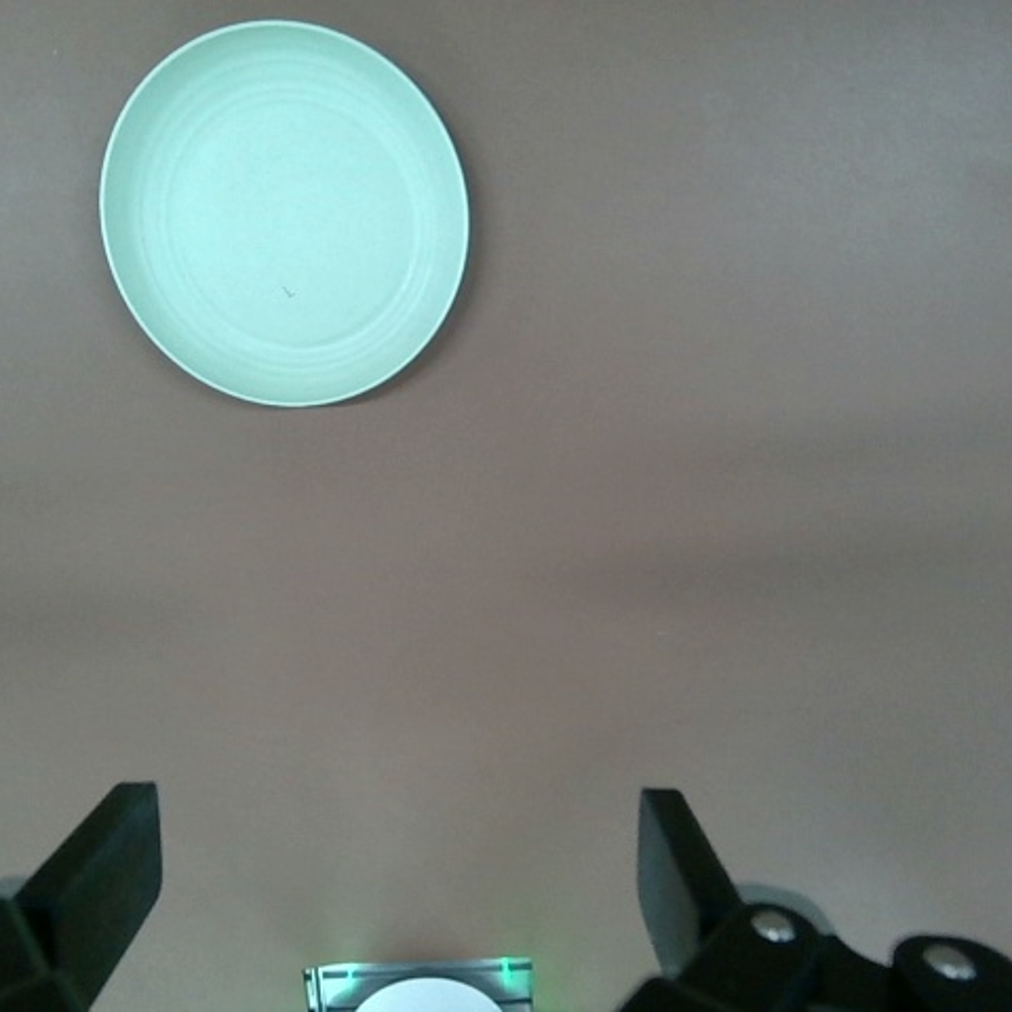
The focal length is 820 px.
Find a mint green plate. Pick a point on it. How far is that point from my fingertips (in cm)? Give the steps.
Where the fingertips would meet: at (407, 806), depth ~ 16.4 cm
Mint green plate: at (283, 201), depth ~ 51.8 cm
Forward = object depth - fingertip depth = 51.8 - 16.4 = 35.4 cm
Right of the fingertips ~ -10.2 cm
Down from the fingertips ~ -25.6 cm
Straight-line distance = sqrt(forward**2 + right**2 + down**2) = sqrt(35.4**2 + (-10.2)**2 + (-25.6)**2) = 44.9 cm
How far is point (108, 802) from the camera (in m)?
0.14
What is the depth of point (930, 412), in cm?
56.8
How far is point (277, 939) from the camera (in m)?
0.69
